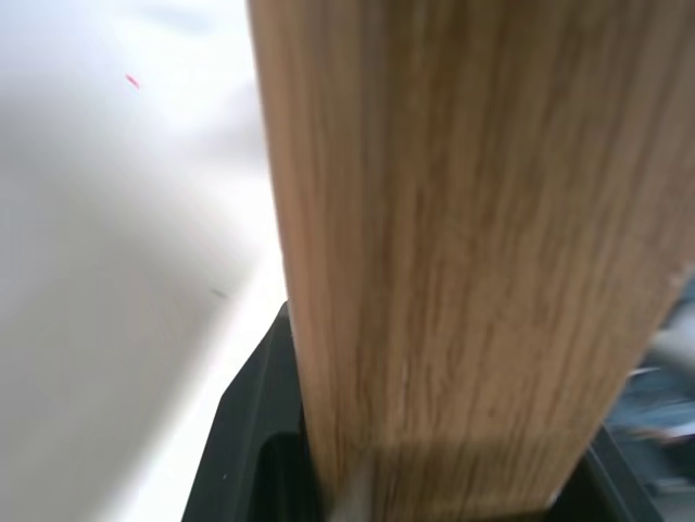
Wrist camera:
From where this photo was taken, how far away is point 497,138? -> Close to 0.038 meters.
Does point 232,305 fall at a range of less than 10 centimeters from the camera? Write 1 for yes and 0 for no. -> 0
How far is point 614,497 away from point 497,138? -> Just about 0.048 meters.
